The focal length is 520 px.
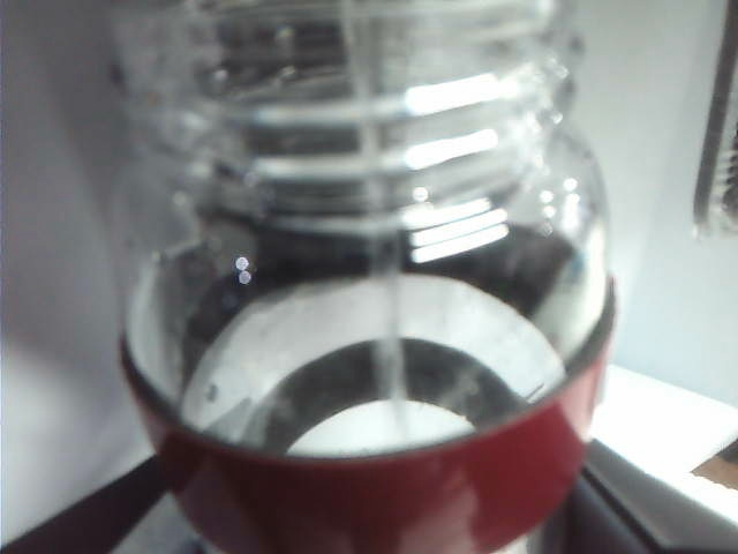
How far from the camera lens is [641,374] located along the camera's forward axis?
251 millimetres

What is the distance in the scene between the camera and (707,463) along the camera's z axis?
219 millimetres

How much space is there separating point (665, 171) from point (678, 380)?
9.6 centimetres

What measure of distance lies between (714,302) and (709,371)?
0.03 meters

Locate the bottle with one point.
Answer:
[369,289]

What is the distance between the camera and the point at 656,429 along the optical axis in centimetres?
22.6

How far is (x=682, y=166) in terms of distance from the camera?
0.21 metres

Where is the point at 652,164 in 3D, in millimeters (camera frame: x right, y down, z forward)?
(113, -47, 218)

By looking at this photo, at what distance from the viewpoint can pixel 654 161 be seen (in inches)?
8.54

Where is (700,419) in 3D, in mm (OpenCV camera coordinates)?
(140, 61, 228)

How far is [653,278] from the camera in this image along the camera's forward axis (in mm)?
239

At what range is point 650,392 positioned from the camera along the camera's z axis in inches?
9.45

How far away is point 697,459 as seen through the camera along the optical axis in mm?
216
